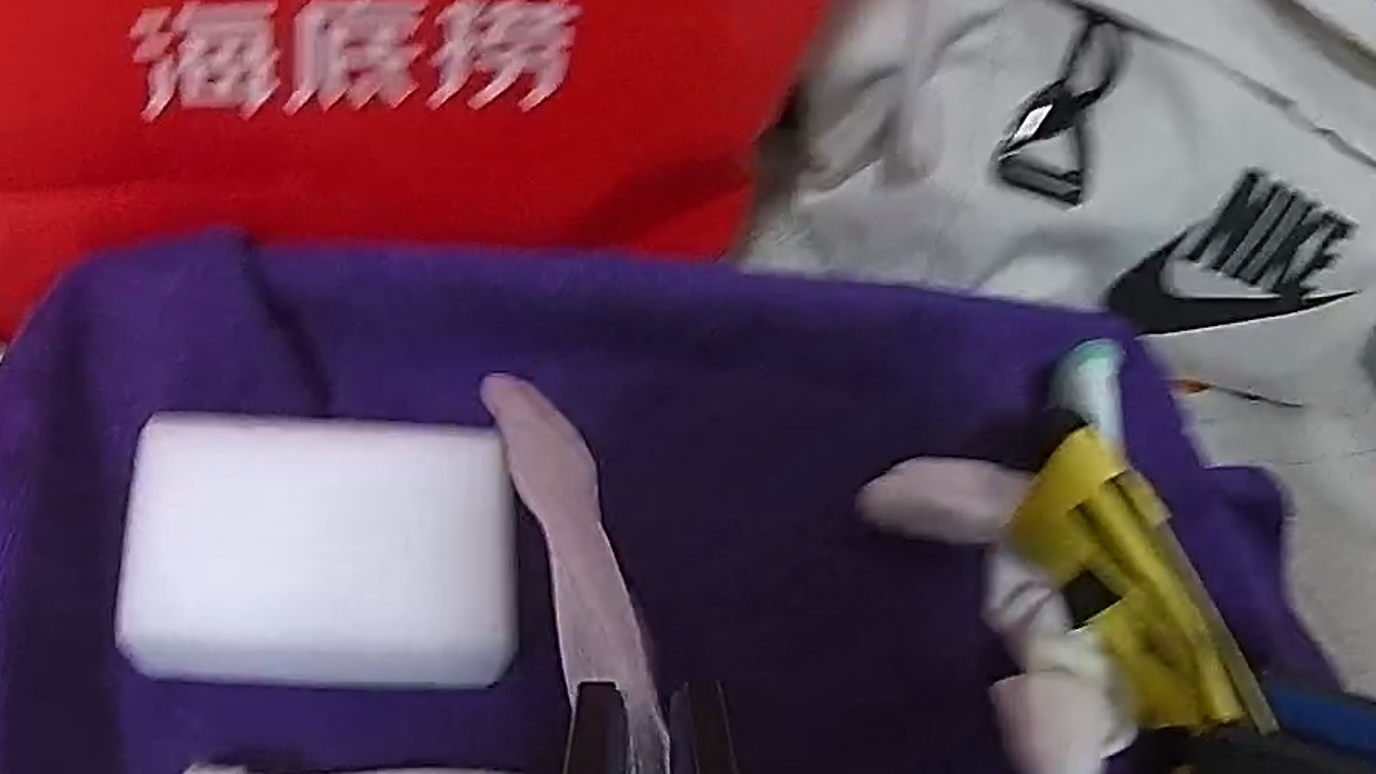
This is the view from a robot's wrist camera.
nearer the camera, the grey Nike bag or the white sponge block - The white sponge block.
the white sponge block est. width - 2 inches.
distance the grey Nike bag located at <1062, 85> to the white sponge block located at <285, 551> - 10 inches.
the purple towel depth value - 11 inches.
